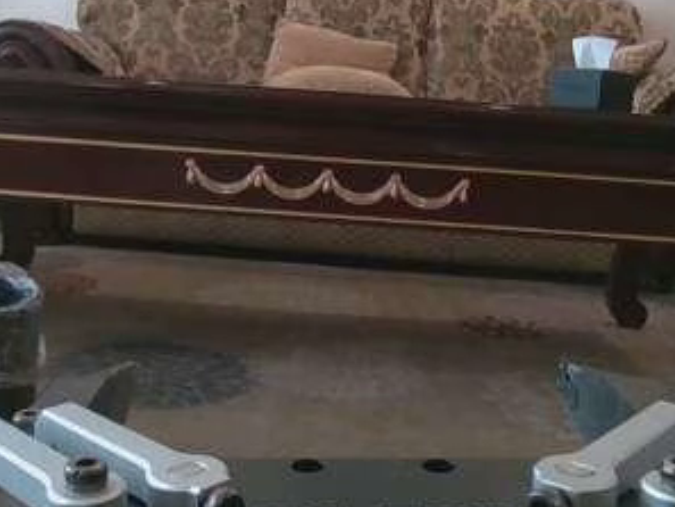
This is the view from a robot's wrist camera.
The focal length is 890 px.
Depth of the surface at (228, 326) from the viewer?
The camera is 1.95 m from the surface at (228, 326).

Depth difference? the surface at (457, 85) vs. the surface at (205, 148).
My estimate is 1.71 m.

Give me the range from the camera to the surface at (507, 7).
Roughly 3.19 m from the viewpoint.

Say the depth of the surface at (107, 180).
About 1.44 m.

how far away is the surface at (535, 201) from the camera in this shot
Roughly 1.45 m.

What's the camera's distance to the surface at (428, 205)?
1.45 m or so.

